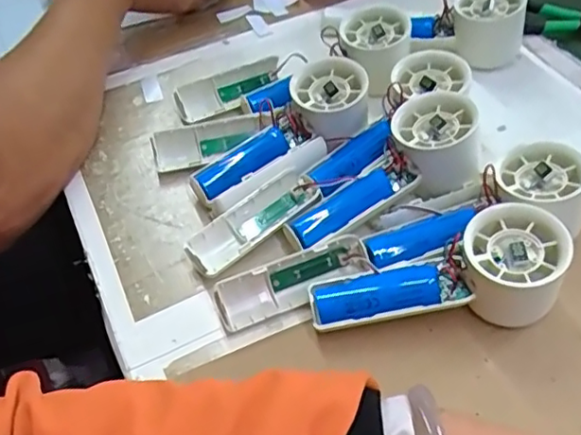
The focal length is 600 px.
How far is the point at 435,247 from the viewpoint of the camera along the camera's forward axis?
1.258 feet

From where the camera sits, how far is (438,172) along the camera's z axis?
40.8 centimetres

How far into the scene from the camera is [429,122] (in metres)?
0.416

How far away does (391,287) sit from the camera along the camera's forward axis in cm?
35.8

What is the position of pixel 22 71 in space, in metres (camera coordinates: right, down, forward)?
(-0.199, -0.109, 0.449)

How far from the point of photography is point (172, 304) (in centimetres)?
39.2

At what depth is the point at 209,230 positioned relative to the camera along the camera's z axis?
40.8 cm

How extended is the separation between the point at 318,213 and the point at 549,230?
14.2cm

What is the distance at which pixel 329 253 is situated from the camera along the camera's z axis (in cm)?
39.1

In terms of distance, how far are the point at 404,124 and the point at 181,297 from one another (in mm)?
191

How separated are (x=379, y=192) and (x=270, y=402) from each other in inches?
7.33

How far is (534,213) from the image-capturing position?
0.353 meters

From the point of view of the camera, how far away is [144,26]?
0.584 m

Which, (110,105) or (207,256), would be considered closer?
(207,256)

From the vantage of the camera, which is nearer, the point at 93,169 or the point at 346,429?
the point at 346,429

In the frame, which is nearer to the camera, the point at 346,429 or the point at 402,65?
the point at 346,429

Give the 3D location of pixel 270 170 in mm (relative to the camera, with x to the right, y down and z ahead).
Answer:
(-14, -33, 426)

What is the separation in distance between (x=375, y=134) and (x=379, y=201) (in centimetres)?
6.4

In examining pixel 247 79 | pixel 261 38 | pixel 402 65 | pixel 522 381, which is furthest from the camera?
pixel 261 38

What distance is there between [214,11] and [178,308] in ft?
1.193

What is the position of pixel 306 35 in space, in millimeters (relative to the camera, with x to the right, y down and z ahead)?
(14, -164, 546)

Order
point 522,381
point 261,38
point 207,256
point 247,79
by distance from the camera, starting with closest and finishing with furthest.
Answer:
point 522,381 → point 207,256 → point 247,79 → point 261,38
